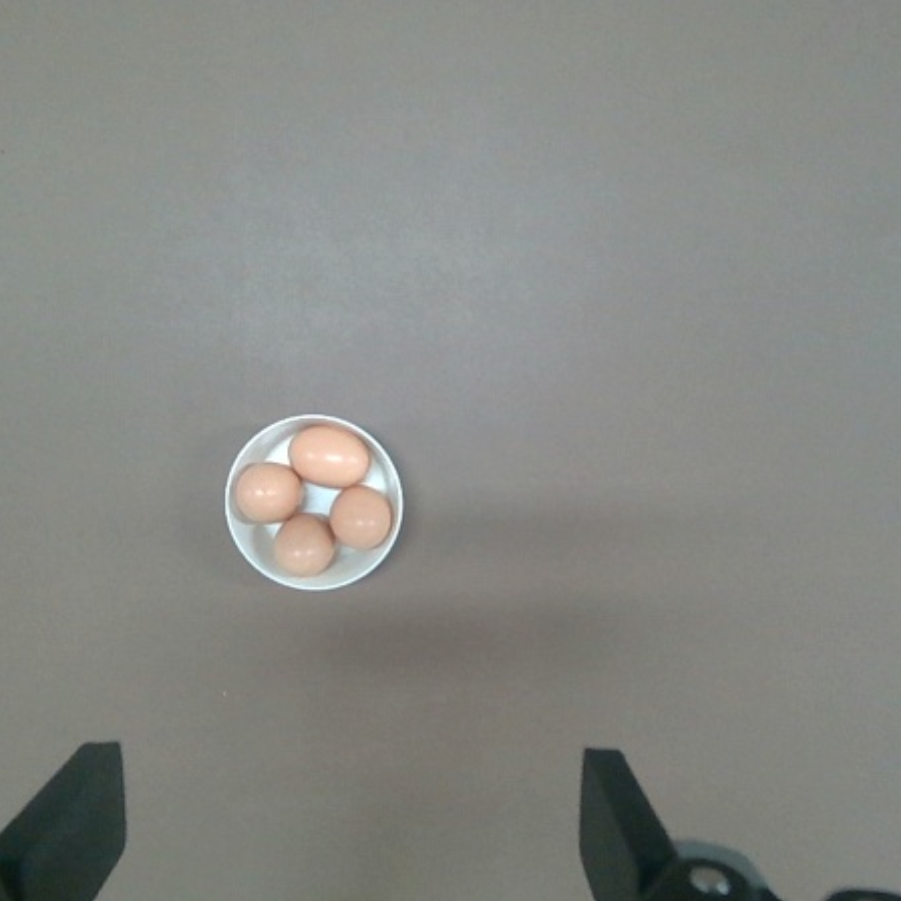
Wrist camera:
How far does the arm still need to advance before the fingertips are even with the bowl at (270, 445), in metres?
0.390 m

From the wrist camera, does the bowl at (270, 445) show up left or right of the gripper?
left

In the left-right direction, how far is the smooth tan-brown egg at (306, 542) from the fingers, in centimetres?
left 5.6 cm

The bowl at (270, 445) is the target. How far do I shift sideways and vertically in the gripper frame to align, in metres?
left 0.084 m, up 0.042 m

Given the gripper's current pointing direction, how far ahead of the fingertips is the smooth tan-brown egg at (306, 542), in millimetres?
362 mm

